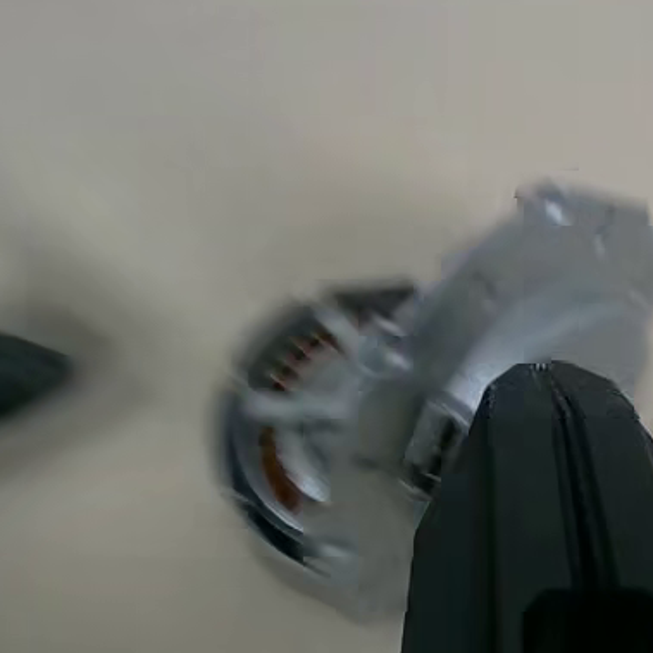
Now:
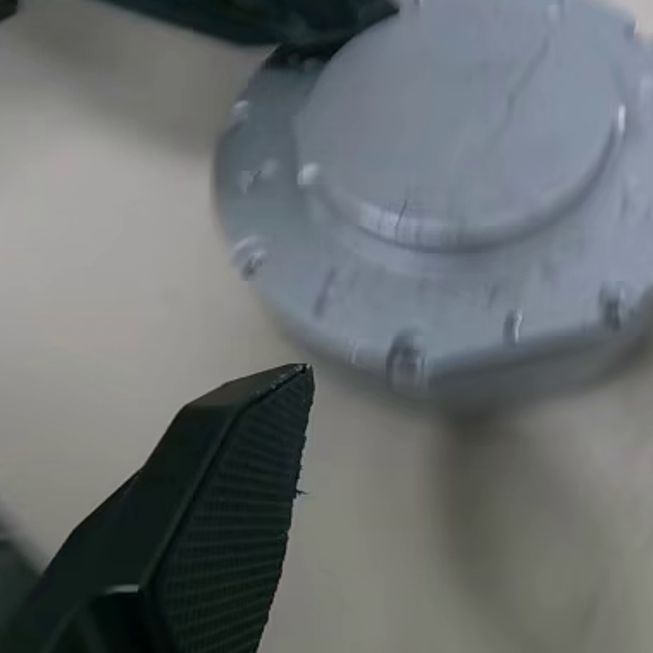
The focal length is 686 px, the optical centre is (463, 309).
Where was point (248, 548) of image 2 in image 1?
on the gripper
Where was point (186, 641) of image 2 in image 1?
on the gripper
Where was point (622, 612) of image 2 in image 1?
out of view
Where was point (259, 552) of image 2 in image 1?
on the gripper
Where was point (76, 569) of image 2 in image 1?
on the gripper
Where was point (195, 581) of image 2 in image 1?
on the gripper
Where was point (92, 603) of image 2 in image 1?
on the gripper
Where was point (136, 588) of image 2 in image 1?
on the gripper
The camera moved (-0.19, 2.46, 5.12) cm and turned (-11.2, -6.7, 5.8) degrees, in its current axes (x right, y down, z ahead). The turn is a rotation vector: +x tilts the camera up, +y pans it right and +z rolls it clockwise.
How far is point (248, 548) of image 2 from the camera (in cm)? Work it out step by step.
Same point in image 1: it moves with the camera, so can't triangulate
Depth by eye ~ 7.2 cm
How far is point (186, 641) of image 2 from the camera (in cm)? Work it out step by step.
Same point in image 1: it moves with the camera, so can't triangulate
Depth by eye ~ 5.8 cm
